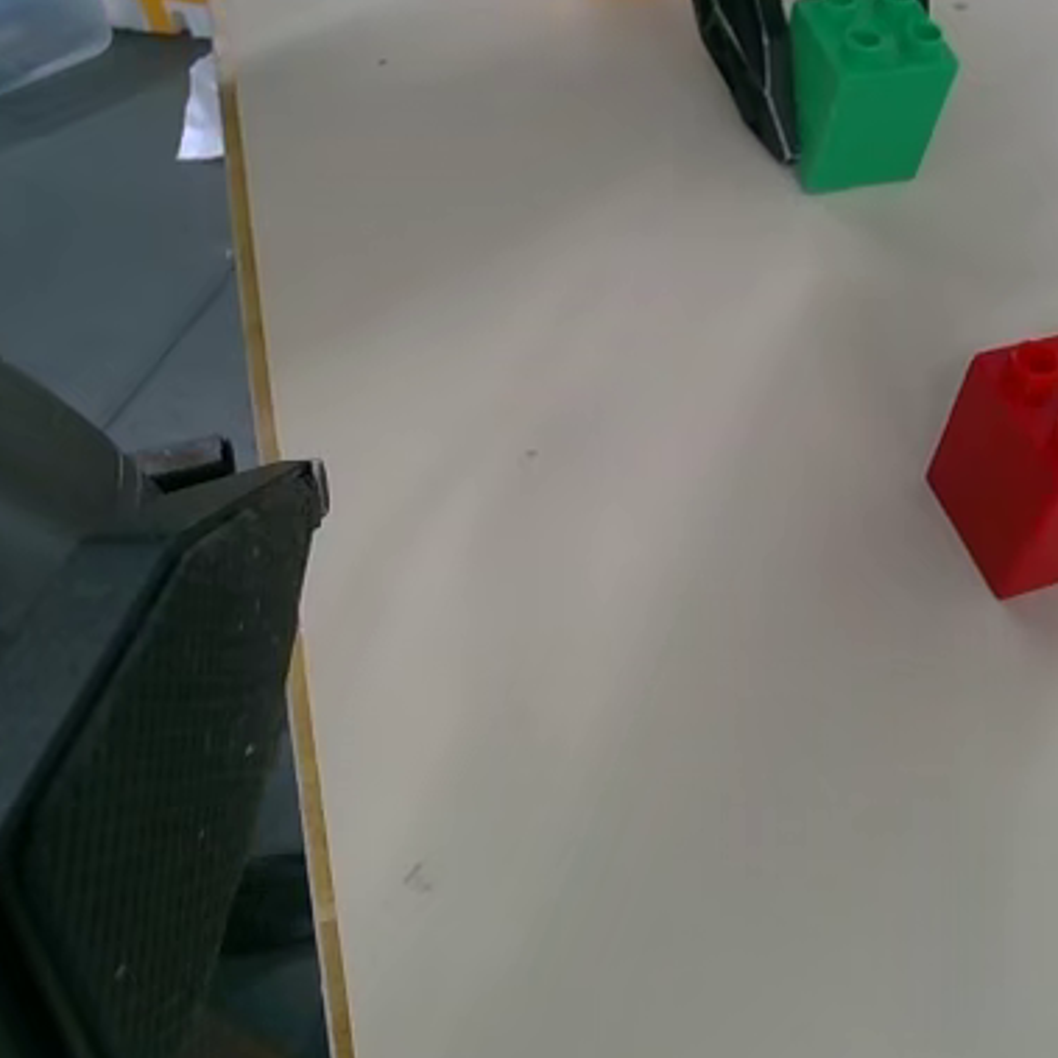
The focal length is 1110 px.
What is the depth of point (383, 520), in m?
0.209
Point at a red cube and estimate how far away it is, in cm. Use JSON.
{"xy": [1042, 403], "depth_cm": 18.9}
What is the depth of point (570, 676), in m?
0.190
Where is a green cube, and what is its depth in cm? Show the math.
Pixel: (875, 68)
Edges: (797, 90), (953, 80)
Size in the image = sqrt((953 - 797)**2 + (90 - 80)**2) = 156 px
Real size ~ 3.6 cm
Depth = focal length * real size / size in the image = 1110 * 3.6 / 156 = 25.6 cm
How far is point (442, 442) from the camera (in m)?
0.222
